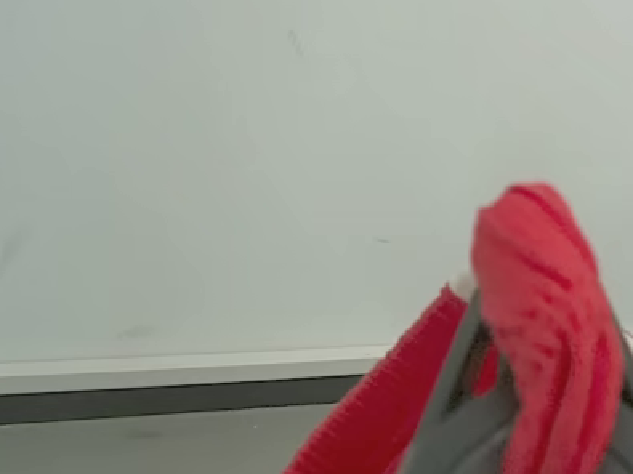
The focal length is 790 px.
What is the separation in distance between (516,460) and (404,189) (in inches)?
22.92

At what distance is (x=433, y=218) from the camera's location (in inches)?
26.49

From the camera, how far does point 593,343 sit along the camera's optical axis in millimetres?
81

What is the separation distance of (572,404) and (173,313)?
65.6 centimetres

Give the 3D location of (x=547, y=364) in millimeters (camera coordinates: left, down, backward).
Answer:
(-24, 14, -80)

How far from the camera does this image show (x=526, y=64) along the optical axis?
0.588m

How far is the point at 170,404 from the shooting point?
777 mm

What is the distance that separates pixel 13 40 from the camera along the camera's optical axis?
0.569m

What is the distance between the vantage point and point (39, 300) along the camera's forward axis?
0.700m

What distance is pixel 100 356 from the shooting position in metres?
0.740

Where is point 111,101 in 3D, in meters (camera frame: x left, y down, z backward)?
(0.138, -0.095, -0.597)

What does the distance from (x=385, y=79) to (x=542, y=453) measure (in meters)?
0.536

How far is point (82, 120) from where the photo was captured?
1.988ft

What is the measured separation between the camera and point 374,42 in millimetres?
576

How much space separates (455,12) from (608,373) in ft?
1.704

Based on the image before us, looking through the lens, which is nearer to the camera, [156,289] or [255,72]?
[255,72]

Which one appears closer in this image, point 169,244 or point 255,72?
point 255,72

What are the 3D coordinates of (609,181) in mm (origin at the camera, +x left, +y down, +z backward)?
(-258, -50, -659)

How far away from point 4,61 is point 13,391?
29.9 cm

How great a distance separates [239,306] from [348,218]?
0.419ft
